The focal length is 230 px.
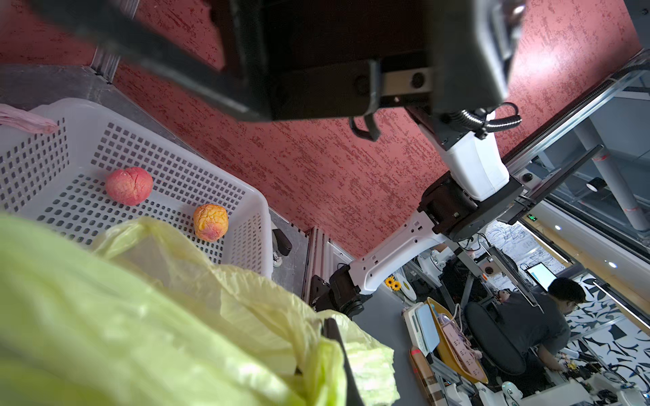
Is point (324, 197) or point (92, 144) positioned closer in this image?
point (92, 144)

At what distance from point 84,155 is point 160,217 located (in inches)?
5.66

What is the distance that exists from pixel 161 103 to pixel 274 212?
0.43 metres

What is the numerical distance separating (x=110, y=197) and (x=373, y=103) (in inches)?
18.98

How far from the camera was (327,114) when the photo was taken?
10.2 cm

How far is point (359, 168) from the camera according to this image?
2.362 ft

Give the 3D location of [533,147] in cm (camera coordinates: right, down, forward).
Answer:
(60.2, -14.4, 65.1)

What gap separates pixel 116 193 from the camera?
0.37 m

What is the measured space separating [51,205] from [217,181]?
0.755 ft

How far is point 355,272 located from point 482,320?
1197 millimetres

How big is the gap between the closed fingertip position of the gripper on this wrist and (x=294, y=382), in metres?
0.02

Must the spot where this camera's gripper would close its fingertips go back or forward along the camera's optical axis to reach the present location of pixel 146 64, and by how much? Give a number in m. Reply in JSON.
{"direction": "back", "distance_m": 0.038}

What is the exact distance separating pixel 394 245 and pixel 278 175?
44.1cm

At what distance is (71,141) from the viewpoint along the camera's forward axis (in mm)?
351

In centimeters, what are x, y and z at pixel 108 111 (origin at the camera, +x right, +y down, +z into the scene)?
(-34.6, -13.7, 36.9)

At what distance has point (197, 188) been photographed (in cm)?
47.0

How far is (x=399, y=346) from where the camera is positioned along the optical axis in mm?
702

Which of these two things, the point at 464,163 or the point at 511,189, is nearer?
the point at 464,163

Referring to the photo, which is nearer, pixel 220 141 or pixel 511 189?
pixel 511 189

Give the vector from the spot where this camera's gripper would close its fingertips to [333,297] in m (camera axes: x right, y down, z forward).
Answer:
(0.025, 0.149, 0.411)

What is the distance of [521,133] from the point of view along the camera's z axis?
25.91 inches

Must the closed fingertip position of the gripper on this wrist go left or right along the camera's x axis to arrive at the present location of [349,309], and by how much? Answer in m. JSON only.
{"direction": "right", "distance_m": 0.055}

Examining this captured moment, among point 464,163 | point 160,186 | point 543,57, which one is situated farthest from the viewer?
point 543,57

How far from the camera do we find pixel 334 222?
2.666 feet

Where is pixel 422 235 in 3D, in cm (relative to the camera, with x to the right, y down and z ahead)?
(17.9, 5.7, 41.0)

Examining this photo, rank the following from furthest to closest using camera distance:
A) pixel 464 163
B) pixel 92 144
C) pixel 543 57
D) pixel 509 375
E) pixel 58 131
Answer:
pixel 509 375 → pixel 543 57 → pixel 92 144 → pixel 58 131 → pixel 464 163

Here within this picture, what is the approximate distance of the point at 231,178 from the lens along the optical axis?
0.49m
